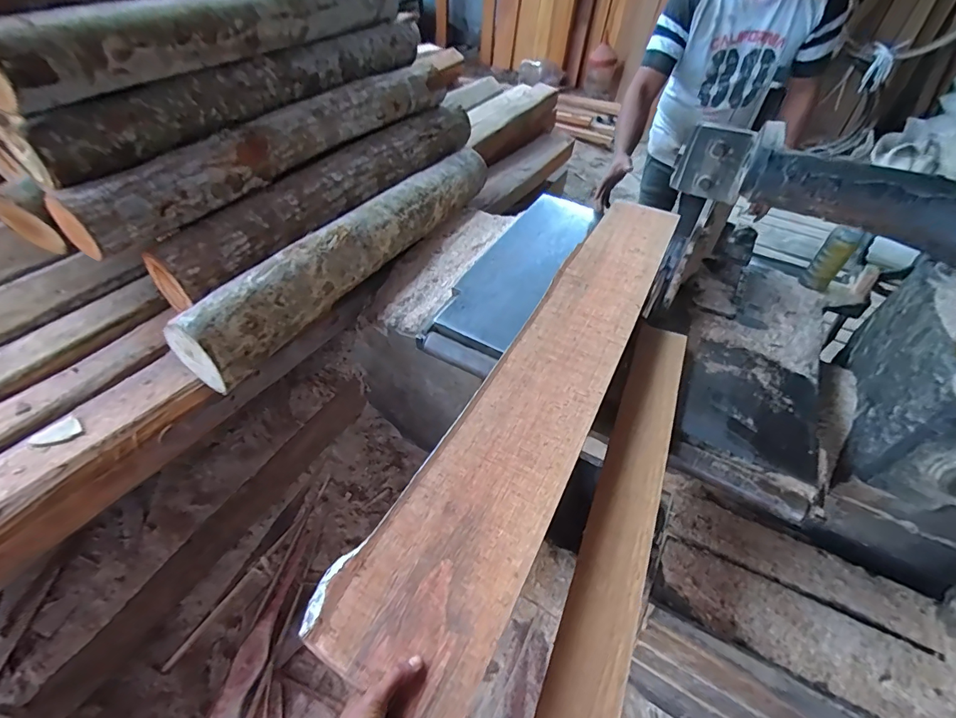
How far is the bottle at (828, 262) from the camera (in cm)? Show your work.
Edges: (854, 228), (809, 288)
Real size: about 17.7 cm
Size in pixels = sqrt((854 - 809)^2 + (288 - 228)^2) = 75 px
Focal length: about 430 px
Distance = focal length * real size / size in pixels = 430 * 17.7 / 75 = 101.5 cm
